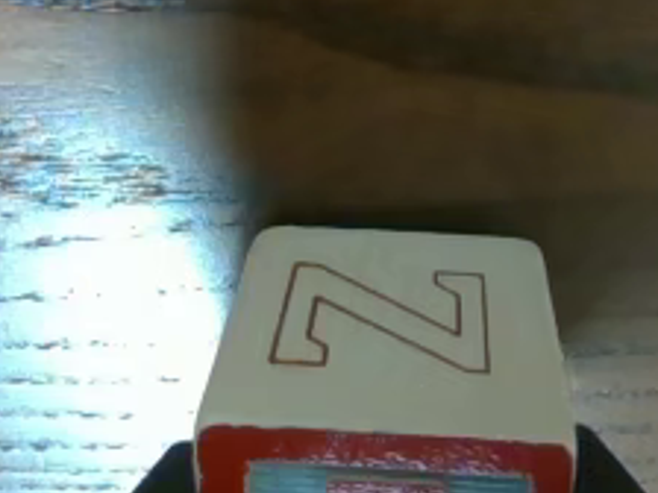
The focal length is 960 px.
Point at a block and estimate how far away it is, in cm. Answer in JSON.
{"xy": [383, 418], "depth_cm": 7.3}
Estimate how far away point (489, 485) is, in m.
0.073
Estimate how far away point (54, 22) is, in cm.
9.5
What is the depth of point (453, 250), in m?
0.097
